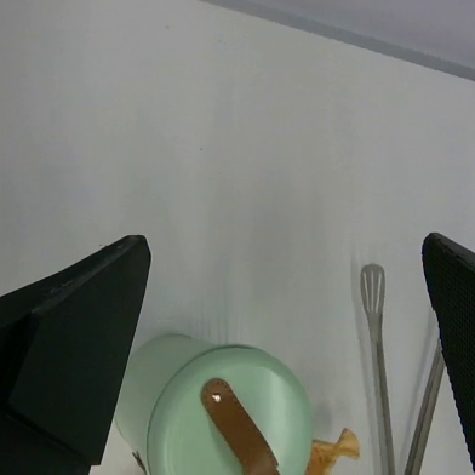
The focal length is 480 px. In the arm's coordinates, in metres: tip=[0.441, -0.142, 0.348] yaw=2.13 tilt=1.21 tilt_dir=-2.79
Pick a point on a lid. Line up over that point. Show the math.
Lid: at (184, 445)
Spot straight below the gripper: (113, 296)
Gap right in the image ≈ 0.021 m
Gap up in the image ≈ -0.091 m
Image right, in the arm's axes = (cos(yaw), sin(yaw)) = (cos(2.13), sin(2.13)) = (-0.531, 0.848)
Image up, in the arm's axes = (-sin(yaw), cos(yaw)) = (-0.848, -0.531)
Move = gap right · image right + gap up · image up = 0.021 · (-0.531, 0.848) + (-0.091) · (-0.848, -0.531) = (0.066, 0.066) m
Target = tip + move = (0.441, -0.142) + (0.066, 0.066) = (0.507, -0.076) m
Distance to move = √(0.066² + 0.066²) = 0.093 m
Lined up already (within 0.02 m)? 0.093 ≥ 0.02, so no
